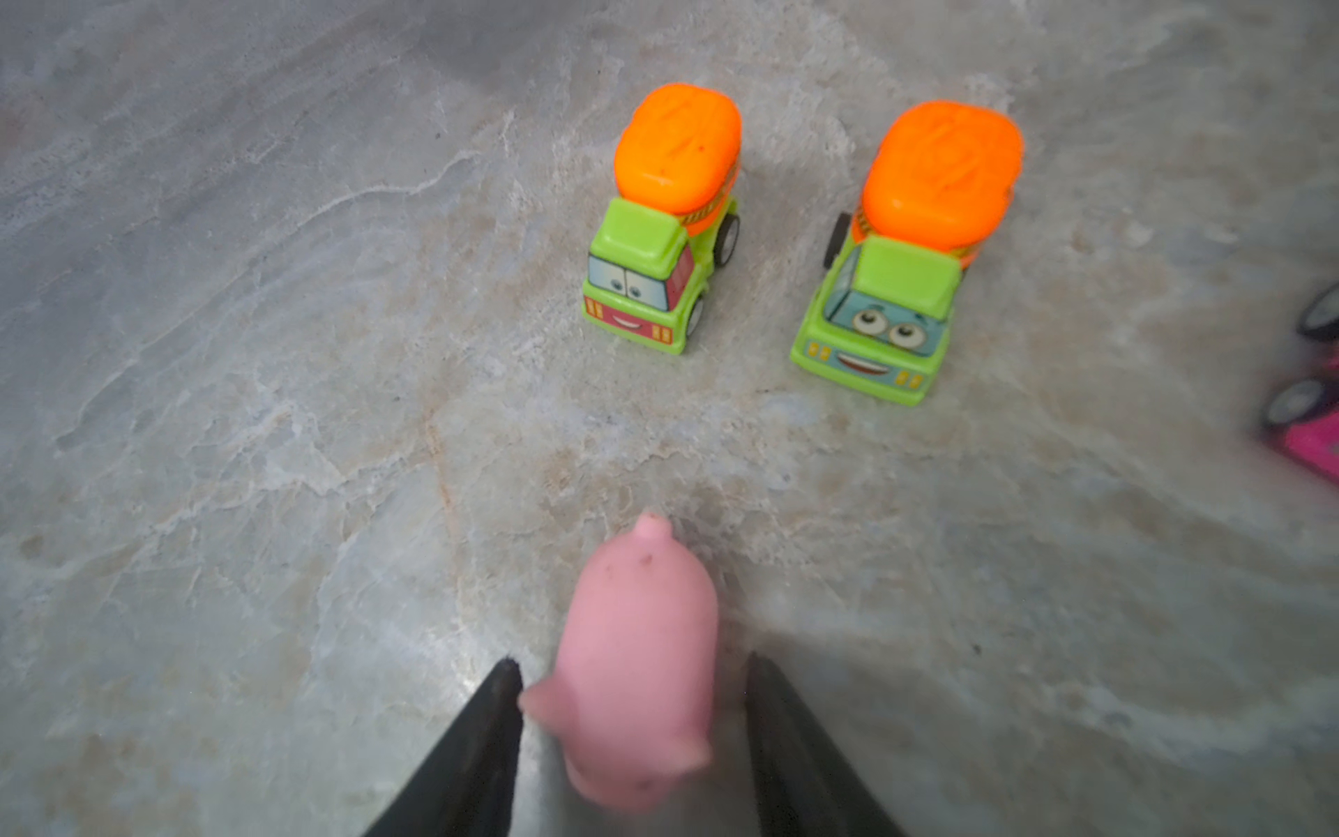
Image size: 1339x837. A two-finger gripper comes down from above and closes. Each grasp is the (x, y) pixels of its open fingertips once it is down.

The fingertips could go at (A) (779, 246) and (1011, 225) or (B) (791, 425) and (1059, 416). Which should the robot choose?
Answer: A

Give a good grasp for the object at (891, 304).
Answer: [[780, 257], [999, 323]]

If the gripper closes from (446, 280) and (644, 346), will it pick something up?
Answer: No

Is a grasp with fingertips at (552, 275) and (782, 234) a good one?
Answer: Yes

